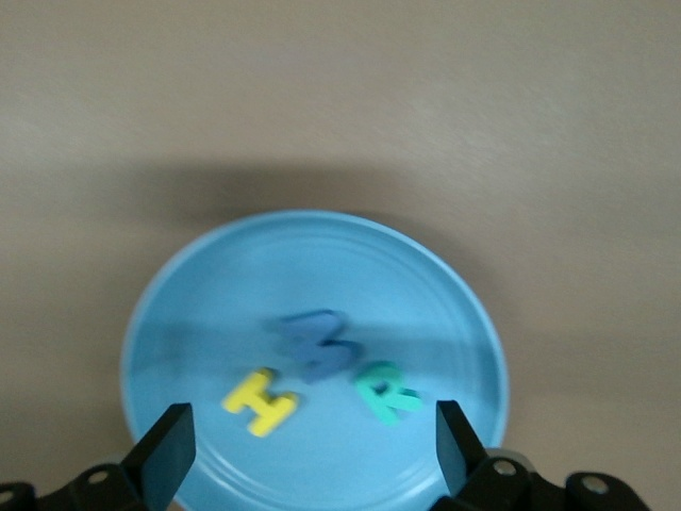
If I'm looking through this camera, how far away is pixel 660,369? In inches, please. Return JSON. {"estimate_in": 9}
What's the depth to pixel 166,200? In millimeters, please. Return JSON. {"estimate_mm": 219}
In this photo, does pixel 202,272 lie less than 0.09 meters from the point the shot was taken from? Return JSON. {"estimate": false}
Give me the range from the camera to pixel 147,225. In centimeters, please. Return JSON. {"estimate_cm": 22}
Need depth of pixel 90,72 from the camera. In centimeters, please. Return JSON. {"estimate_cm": 21}
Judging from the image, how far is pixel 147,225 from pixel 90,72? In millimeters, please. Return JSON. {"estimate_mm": 81}
